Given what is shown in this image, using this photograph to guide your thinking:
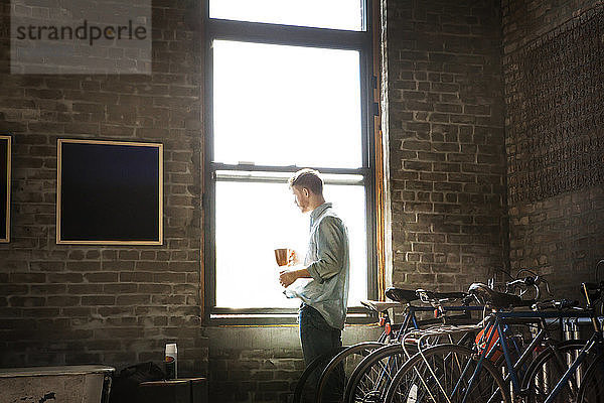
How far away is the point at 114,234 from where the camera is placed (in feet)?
19.7

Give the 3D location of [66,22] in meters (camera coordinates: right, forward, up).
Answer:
(-1.70, 6.10, 1.29)

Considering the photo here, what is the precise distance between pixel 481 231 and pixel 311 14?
2.22 m

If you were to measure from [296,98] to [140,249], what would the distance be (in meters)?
1.72

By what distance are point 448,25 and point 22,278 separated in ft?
12.7

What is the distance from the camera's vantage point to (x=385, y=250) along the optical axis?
6.66 metres

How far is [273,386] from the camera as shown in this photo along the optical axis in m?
6.28

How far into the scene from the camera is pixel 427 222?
21.8ft

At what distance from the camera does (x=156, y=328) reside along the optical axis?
6.00 metres

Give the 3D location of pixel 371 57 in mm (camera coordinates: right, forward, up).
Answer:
(568, 6848, 1164)

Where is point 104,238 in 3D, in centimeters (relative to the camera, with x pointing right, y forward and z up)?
(-140, 599, -26)

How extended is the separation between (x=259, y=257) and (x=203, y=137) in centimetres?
100

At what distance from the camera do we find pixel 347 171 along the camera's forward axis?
666 centimetres

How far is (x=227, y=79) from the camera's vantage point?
259 inches

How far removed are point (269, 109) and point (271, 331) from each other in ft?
5.63

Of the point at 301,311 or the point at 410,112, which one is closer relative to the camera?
the point at 301,311

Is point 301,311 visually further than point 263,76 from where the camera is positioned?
No

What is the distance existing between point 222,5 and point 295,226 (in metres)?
1.83

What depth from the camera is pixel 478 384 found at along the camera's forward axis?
4504mm

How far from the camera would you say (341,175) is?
6.67m

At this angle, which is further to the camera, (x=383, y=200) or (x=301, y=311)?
(x=383, y=200)
